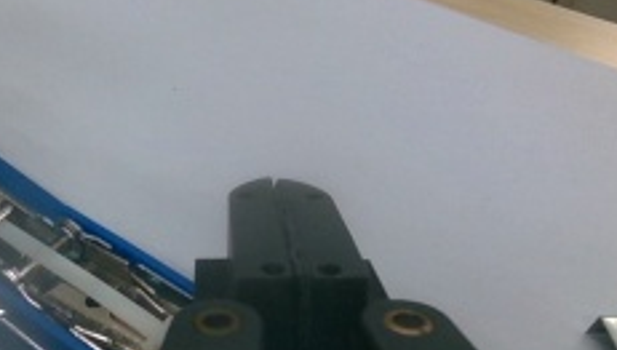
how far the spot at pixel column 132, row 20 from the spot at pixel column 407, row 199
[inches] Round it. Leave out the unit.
6
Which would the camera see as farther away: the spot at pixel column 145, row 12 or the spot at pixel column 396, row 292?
spot at pixel column 145, row 12
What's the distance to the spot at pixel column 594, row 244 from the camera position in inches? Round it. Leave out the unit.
7
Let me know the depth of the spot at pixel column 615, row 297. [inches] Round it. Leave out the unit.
7
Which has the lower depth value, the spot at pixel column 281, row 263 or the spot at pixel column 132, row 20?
spot at pixel column 281, row 263
